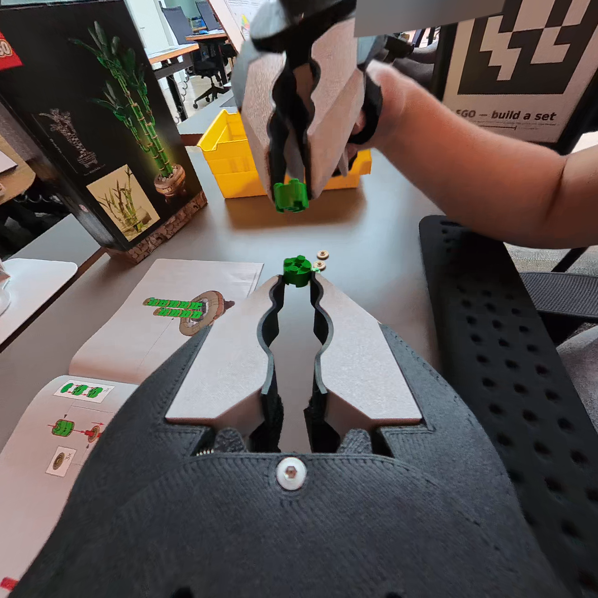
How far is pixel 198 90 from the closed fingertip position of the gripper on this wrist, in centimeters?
552.4

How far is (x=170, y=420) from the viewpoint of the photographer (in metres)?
0.064

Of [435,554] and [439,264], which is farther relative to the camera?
[439,264]

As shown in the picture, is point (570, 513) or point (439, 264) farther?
point (439, 264)

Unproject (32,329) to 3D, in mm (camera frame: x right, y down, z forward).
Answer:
(-343, 40, 323)

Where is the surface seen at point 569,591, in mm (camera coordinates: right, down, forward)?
(138, 149, 128)

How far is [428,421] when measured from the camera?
0.207 feet

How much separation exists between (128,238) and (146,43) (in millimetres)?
6197

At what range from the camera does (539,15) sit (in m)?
0.349

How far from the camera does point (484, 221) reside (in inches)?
11.38

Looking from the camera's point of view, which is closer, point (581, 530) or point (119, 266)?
point (581, 530)

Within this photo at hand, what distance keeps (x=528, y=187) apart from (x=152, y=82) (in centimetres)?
48.9

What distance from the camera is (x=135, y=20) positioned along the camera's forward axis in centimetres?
406.6

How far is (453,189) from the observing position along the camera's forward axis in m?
0.269

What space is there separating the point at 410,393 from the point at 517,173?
30.7 centimetres

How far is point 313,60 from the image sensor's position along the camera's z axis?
5.18 inches

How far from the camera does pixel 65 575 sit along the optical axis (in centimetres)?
3.9

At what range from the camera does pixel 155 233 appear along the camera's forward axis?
1.327 ft

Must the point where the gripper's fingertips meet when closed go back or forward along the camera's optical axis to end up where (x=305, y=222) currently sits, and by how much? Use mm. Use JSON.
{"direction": "forward", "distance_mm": 272}

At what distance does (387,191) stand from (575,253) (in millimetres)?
658

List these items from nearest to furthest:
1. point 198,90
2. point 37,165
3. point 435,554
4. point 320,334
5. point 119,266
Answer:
point 435,554 → point 320,334 → point 37,165 → point 119,266 → point 198,90

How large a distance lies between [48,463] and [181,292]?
0.204m

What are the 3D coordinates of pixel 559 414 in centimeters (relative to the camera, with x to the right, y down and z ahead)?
(19.9, 8.8, 19.1)

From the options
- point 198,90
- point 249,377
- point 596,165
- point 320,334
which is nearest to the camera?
point 249,377

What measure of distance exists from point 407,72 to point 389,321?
0.730 metres

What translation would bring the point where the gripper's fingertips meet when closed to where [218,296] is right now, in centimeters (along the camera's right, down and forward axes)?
(-10.6, 1.2, 17.9)

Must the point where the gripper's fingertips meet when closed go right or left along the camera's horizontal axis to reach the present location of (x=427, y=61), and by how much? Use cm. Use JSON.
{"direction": "right", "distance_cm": 34.3}
